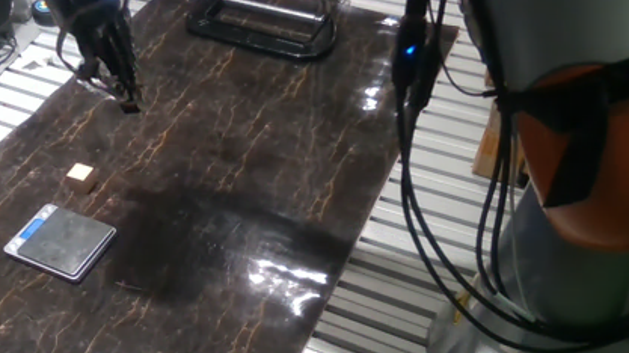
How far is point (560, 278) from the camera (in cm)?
66.2
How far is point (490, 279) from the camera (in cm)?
69.9
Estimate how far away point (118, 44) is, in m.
0.796
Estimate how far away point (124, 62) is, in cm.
81.5
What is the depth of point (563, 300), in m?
0.658
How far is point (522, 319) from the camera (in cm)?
67.6
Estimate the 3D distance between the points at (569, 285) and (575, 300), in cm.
1.5
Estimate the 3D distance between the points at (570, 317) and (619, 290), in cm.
5.2
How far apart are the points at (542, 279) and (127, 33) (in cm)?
53.0
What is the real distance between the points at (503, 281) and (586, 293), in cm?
7.3
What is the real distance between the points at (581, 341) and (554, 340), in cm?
2.4
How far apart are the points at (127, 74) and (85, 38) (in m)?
0.093
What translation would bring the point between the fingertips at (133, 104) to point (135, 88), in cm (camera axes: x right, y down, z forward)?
0.4, -1.7, -1.4
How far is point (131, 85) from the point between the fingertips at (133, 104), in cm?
2.7
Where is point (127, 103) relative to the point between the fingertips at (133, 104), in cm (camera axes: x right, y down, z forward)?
-0.4, 0.3, -2.6
